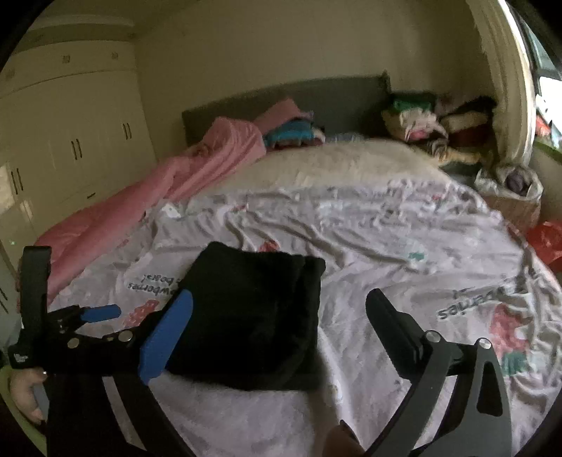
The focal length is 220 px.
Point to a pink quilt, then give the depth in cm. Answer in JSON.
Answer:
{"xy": [158, 186], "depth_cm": 82.7}

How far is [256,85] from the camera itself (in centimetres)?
185.0

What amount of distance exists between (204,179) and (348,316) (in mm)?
972

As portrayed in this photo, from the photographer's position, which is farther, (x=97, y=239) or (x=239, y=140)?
(x=239, y=140)

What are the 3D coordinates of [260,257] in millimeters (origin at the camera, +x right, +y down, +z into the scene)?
(-29, 42, 331)

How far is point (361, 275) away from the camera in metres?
0.317

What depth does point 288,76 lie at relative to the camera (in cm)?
174.7

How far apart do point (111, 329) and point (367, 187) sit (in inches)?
28.16

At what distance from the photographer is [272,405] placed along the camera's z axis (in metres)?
0.168

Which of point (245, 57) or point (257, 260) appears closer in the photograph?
point (257, 260)

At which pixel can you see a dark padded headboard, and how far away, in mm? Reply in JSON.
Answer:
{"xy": [281, 94], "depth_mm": 1723}

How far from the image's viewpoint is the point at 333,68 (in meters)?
1.608

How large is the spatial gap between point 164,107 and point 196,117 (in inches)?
26.58

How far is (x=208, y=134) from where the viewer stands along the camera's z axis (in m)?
1.369

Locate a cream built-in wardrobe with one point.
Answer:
(70, 133)

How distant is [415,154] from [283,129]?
38.27 inches

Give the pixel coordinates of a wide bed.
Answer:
[351, 182]

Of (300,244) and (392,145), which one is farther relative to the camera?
(392,145)

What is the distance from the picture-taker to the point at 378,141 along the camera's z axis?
1.400 metres

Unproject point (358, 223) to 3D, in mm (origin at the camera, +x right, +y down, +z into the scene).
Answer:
(174, -15, 450)

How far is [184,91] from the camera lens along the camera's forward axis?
77.88 inches
